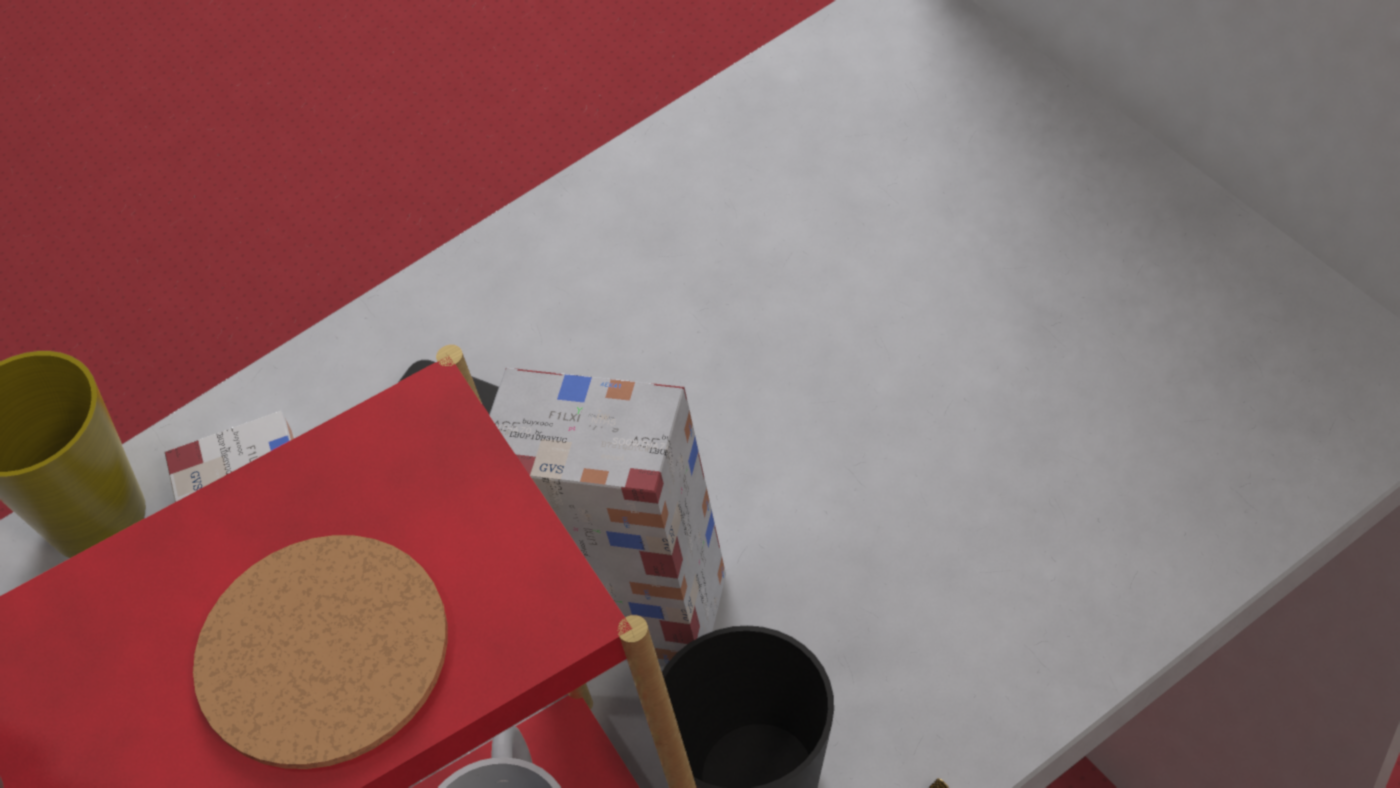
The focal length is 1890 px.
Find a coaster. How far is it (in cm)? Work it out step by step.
Position in the image: (320, 652)
Edges: (202, 711), (437, 593)
Size in pixels = √((437 - 202)² + (711 - 593)²) = 263 px
True size ≈ 9.5 cm
Depth = focal length · true size / size in pixels = 1890 · 9.5 / 263 = 68.3 cm
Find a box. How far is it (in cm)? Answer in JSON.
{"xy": [623, 491], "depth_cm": 89.4}
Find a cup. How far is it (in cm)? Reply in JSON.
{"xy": [77, 476], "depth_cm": 105.9}
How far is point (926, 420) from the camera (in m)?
1.114
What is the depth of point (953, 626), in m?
1.033
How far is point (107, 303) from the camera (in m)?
2.539
